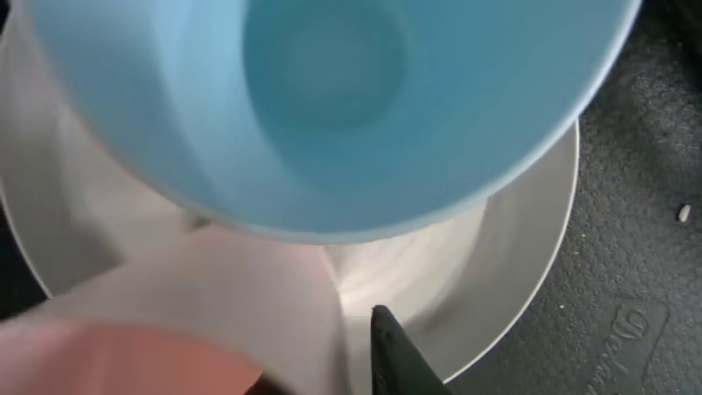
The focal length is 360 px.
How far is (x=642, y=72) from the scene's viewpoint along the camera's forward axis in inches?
5.04

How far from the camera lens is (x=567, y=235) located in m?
0.140

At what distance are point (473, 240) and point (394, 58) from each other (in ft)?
0.243

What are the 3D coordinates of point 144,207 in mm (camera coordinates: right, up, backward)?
(-80, -4, -136)

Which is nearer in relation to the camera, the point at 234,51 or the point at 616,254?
the point at 234,51

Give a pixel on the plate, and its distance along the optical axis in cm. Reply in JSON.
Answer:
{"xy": [517, 252], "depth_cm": 12.8}

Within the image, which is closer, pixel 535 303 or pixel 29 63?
pixel 29 63

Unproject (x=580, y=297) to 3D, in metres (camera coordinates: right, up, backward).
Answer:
(0.094, -0.041, -0.144)

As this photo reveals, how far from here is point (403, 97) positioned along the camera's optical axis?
0.121 m

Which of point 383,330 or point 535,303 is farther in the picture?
point 535,303

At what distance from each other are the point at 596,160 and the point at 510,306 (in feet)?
0.213

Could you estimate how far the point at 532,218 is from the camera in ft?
0.408

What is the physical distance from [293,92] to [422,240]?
0.240 ft

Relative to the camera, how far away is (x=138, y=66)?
0.063 metres

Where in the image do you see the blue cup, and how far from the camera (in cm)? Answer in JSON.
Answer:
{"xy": [329, 99], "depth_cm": 12.5}

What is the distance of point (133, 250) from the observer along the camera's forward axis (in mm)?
138

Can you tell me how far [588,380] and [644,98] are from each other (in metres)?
0.117

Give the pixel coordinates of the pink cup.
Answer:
(163, 318)

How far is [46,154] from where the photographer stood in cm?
12.2

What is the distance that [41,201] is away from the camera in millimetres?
123
